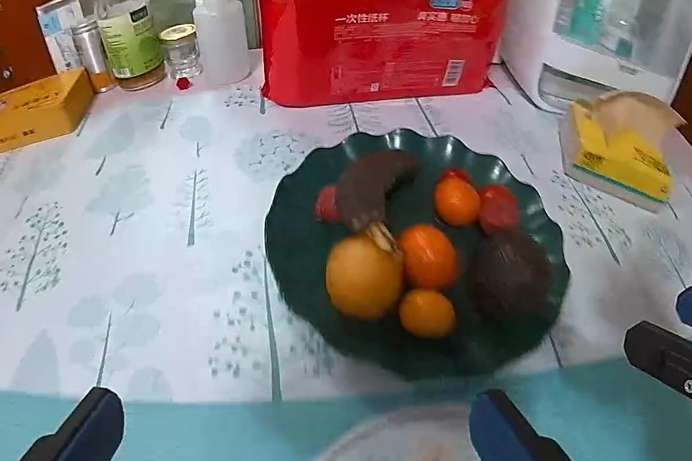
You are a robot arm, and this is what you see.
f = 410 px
Can you measure the yellow-orange round fruit located at column 363, row 276 to the dark green plate located at column 299, row 242? Report lengths in centimeters. A rough figure will do. Just the number. 7
Would the yellow-orange round fruit located at column 363, row 276 go between two walls 3.3 cm apart? No
How far is the yellow-orange round fruit located at column 363, row 276 from me, looking through this camera? Report lengths in centimeters. A rough figure will do. Just the number. 25
From where this photo was taken, how far away is the red package? Report lengths in centimeters. A rough figure will do. Just the number. 37
I'm trying to figure out if the yellow tissue box located at column 46, row 109 or the dark green plate is closer to the camera. Which? dark green plate
